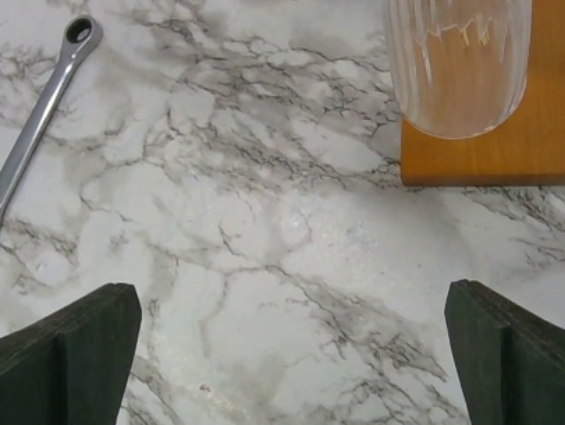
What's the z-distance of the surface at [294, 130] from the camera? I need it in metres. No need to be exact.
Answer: Its depth is about 0.40m.
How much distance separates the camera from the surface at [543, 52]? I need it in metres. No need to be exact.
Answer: 0.34m or so.
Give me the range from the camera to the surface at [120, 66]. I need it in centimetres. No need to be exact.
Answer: Close to 47cm.
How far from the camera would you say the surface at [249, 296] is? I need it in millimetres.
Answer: The surface at [249, 296] sits about 371mm away.
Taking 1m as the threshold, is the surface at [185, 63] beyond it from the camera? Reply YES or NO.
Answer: NO
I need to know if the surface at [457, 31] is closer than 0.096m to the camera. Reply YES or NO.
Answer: NO
